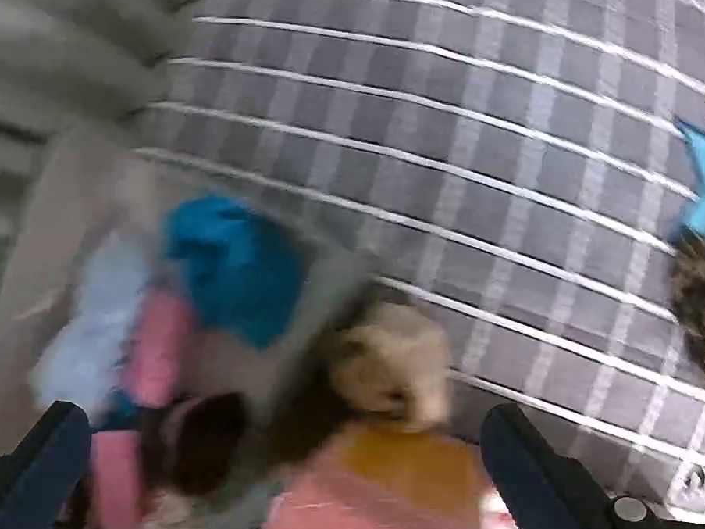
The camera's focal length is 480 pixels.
In the real world, how long is the pink foam block at (x=164, y=328) (mm)? Spell it out.
seventy-eight millimetres
So how far away from us is the pink foam block at (x=164, y=328) in this picture (mm)? Spell it out.
two hundred ninety-eight millimetres
